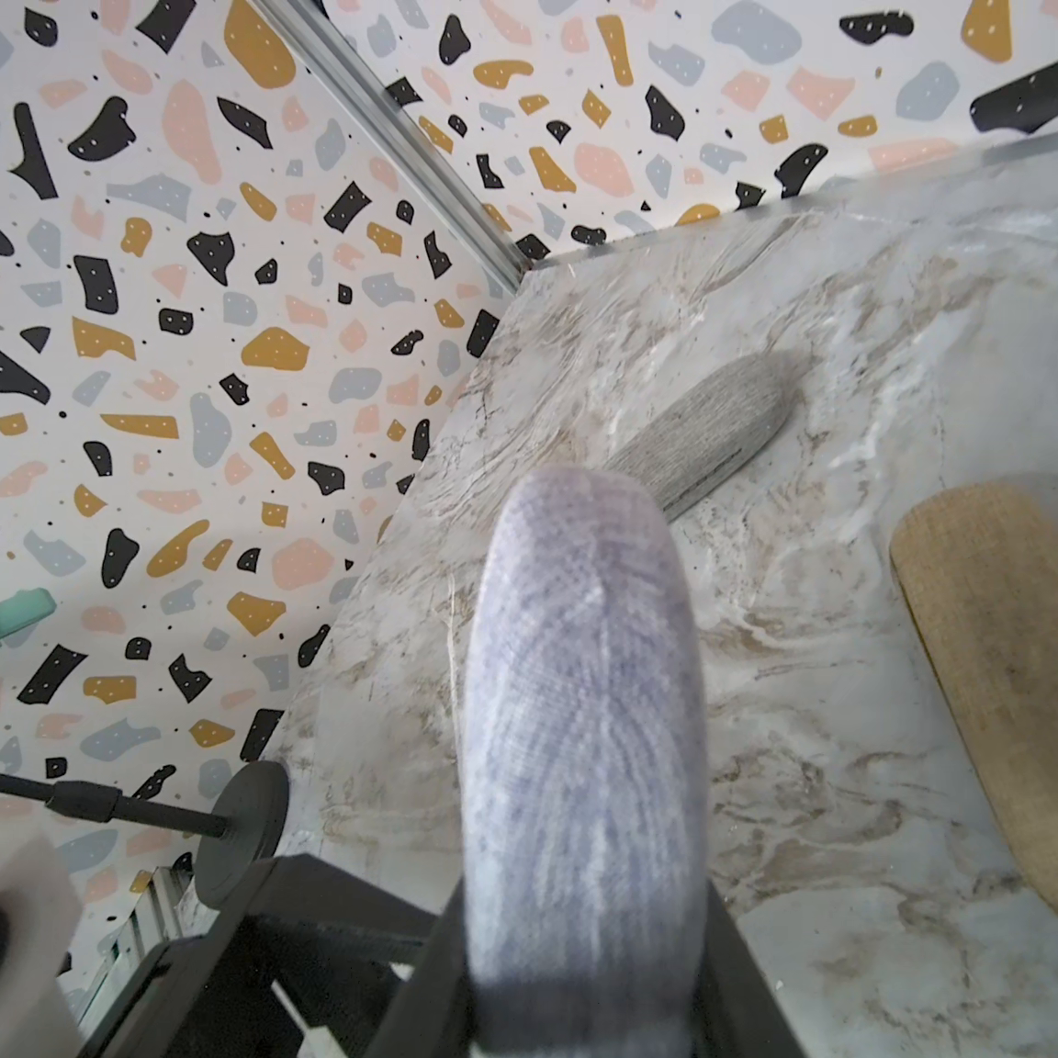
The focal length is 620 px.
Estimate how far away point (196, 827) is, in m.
0.52
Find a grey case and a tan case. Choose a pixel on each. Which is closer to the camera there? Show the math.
Grey case: at (709, 429), depth ≈ 37.2 cm
Tan case: at (1053, 704), depth ≈ 21.0 cm
Comparison: 21.0 < 37.2
Answer: tan case
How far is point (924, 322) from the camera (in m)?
0.35
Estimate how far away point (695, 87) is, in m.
0.47
